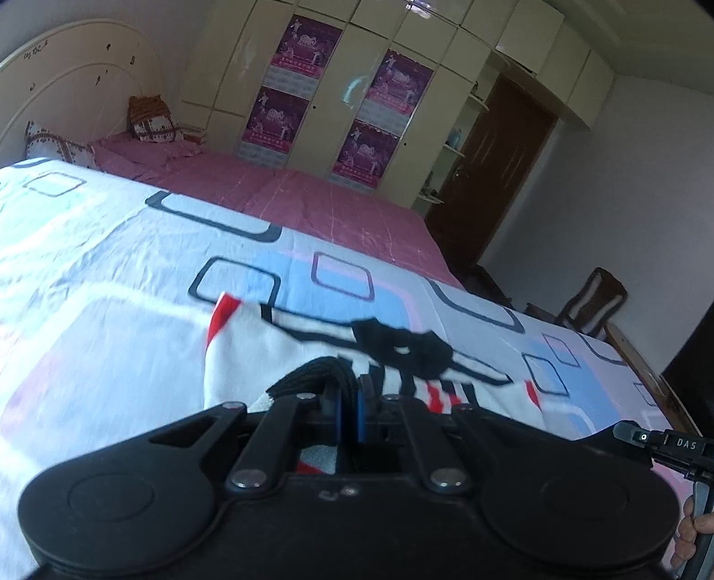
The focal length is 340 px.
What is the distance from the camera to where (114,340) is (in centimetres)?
25.8

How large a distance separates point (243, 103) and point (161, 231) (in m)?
2.225

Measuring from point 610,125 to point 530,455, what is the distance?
11.480ft

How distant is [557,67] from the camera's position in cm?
208.7

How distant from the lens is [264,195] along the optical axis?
144.6 cm

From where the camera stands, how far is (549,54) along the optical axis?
202.0 cm

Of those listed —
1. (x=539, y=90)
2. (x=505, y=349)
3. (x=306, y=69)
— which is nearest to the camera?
(x=505, y=349)

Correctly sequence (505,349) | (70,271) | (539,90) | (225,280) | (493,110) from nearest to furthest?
1. (70,271)
2. (225,280)
3. (505,349)
4. (539,90)
5. (493,110)

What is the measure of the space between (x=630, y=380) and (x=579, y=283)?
190.5 cm

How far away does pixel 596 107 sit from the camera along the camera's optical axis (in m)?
2.295

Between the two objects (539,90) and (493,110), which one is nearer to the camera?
(539,90)

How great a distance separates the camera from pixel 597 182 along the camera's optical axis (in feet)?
7.619

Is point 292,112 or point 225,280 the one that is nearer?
point 225,280

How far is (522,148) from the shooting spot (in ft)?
9.820

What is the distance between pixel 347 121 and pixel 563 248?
6.969ft

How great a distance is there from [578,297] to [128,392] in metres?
2.820

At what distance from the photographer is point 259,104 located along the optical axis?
2.172 meters

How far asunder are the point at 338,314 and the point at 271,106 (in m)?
2.314

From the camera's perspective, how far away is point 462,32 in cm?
197.0

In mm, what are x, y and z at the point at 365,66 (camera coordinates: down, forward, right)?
(-1658, 2109, 70)

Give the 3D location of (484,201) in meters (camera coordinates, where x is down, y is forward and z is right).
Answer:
(-0.937, 3.303, 1.346)

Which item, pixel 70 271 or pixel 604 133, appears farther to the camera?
pixel 604 133

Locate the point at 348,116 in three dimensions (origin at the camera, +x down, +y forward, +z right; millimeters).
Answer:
(-1313, 2317, -58)
